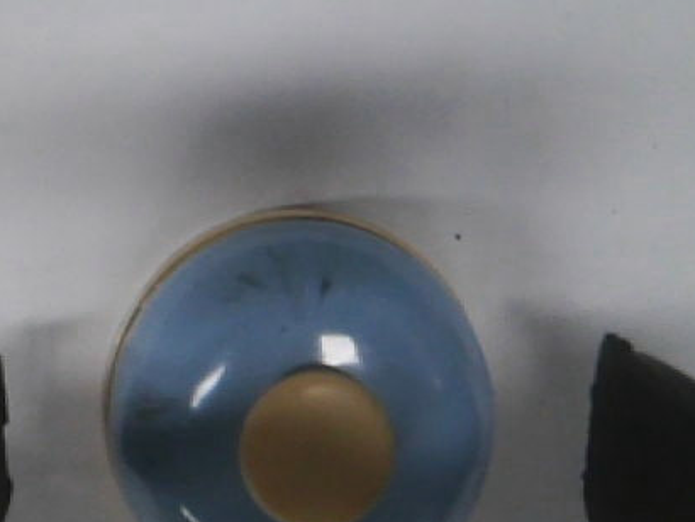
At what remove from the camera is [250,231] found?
127 millimetres

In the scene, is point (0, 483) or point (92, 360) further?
point (92, 360)

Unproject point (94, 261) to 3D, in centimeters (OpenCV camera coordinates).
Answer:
(-4.5, 0.0, 14.5)

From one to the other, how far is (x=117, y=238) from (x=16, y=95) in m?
0.031

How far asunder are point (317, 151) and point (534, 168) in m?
0.040

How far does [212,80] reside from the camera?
0.482ft

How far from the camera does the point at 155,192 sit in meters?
0.146

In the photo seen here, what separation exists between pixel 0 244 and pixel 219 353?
0.053 metres

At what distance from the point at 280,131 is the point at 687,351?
0.280 feet

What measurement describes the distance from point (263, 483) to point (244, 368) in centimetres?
1.5

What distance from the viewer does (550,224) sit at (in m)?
0.156

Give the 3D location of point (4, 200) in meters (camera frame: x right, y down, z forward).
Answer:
(-0.060, -0.010, 0.142)

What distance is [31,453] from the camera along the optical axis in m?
0.144

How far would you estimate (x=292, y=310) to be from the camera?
0.115m

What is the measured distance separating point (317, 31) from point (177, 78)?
2.7 cm

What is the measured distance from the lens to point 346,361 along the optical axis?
0.369ft

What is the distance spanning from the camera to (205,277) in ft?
0.395

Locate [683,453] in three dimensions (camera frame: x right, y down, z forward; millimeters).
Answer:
(34, 19, 88)

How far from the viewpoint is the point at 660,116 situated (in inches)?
6.24

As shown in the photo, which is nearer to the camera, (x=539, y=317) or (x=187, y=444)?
(x=187, y=444)

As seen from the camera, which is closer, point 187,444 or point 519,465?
point 187,444
